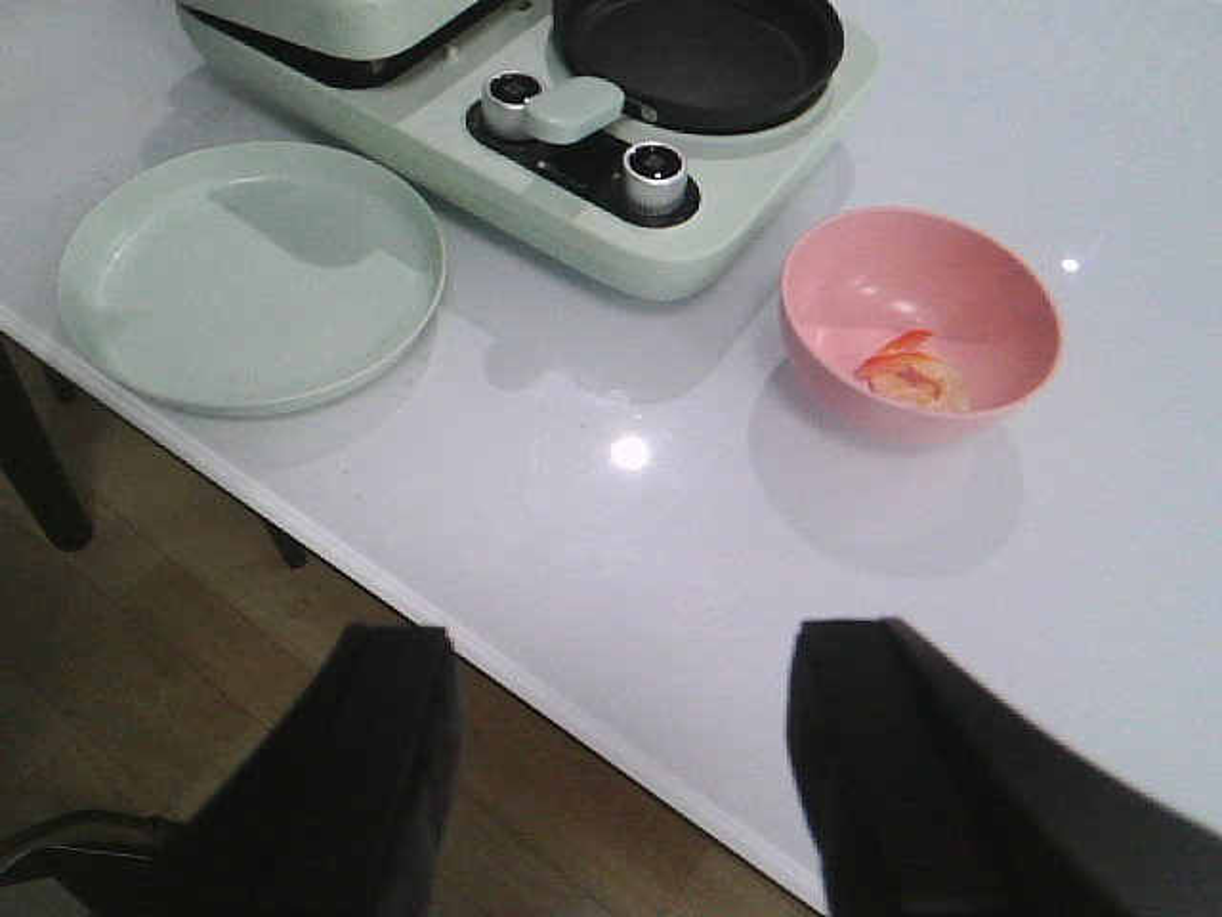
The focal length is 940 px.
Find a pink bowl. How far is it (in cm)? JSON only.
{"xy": [871, 276], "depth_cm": 49.3}
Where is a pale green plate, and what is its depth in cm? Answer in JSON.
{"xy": [252, 277], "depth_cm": 48.8}
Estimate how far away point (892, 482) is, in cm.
45.9
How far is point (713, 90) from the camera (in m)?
0.530
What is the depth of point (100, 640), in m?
1.153
